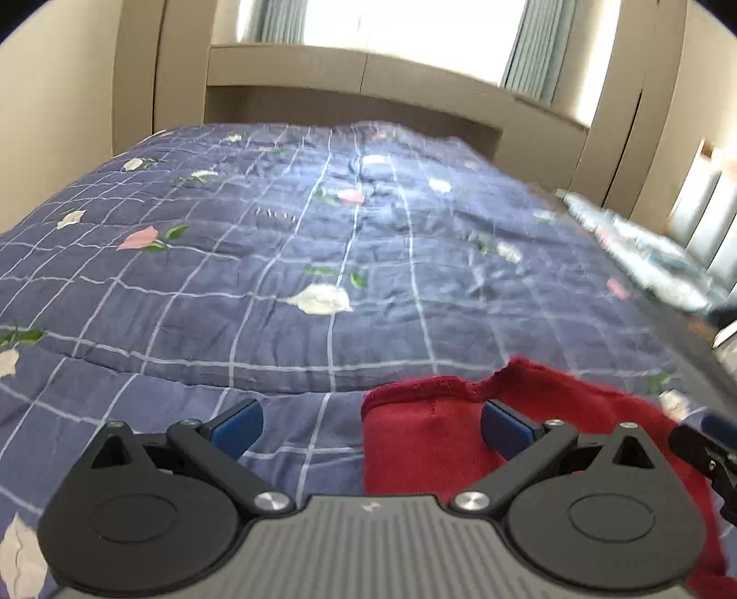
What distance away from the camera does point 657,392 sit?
0.796ft

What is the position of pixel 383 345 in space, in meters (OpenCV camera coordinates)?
(0.008, 0.018, 0.235)

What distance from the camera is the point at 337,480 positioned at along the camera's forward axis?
161mm

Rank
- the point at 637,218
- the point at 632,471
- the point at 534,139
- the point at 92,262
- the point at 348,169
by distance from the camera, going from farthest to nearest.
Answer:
1. the point at 637,218
2. the point at 534,139
3. the point at 348,169
4. the point at 92,262
5. the point at 632,471

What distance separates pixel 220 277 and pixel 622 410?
32.1 cm

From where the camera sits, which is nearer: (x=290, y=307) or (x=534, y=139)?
(x=290, y=307)

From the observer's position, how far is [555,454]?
7.4 centimetres

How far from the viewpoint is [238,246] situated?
32.0 cm

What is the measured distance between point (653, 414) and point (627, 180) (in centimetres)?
199.0

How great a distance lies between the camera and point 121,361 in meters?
0.185

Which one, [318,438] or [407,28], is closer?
[318,438]

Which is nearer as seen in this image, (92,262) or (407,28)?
(92,262)

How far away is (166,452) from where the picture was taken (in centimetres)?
7.9

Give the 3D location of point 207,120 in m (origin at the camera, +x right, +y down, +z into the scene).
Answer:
(-0.754, -0.906, 1.236)

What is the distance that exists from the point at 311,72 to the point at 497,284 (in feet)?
4.427

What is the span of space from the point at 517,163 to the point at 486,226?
1.273 m

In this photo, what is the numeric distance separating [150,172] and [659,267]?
1.183m

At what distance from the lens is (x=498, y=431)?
0.390ft

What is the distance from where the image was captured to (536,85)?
1496 millimetres

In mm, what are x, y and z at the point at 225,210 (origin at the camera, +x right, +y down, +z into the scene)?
(-180, -132, 376)

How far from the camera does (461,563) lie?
0.142 feet

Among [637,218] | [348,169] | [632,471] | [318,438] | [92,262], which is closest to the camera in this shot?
[632,471]

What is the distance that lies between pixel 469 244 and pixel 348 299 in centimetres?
18.9
